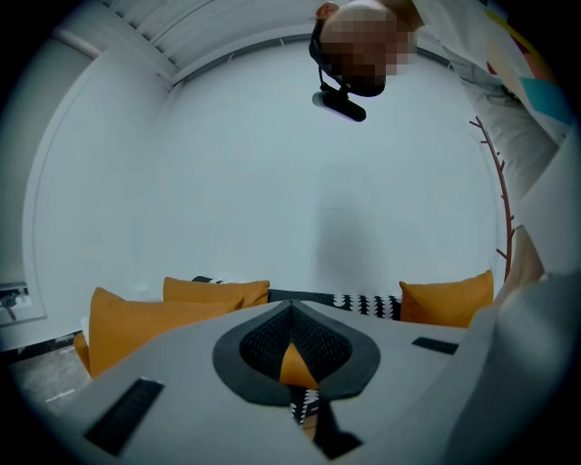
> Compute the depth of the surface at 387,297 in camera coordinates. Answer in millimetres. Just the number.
476
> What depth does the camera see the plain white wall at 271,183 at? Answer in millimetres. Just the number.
626
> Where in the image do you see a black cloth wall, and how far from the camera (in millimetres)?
black cloth wall not found
